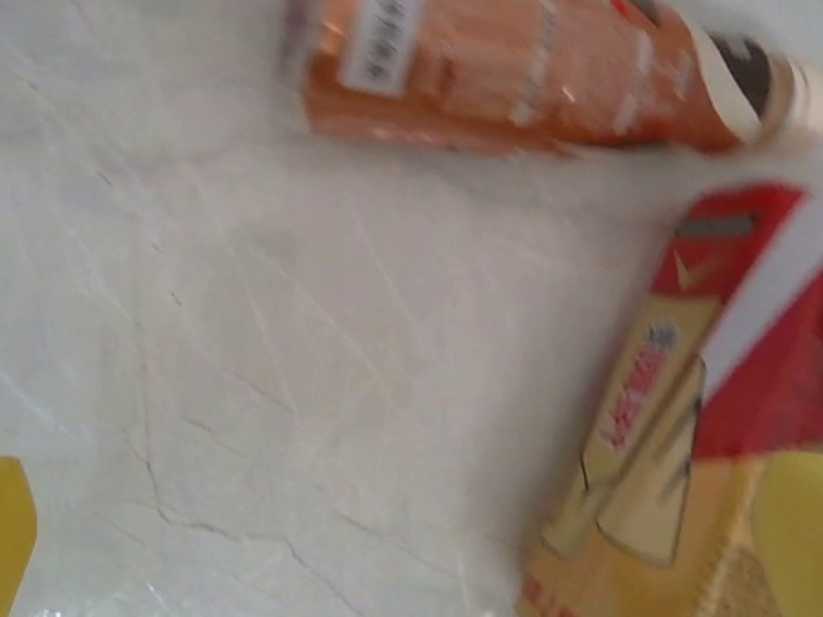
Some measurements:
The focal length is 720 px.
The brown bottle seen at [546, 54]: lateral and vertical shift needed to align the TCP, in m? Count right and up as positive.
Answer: [0.037, 0.033]
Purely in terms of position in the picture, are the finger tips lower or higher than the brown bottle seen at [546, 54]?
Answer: lower
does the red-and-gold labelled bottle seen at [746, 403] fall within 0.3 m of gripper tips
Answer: yes
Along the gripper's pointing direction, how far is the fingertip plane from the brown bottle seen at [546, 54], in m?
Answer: 0.102
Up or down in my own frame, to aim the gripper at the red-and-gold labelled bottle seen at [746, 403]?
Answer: down
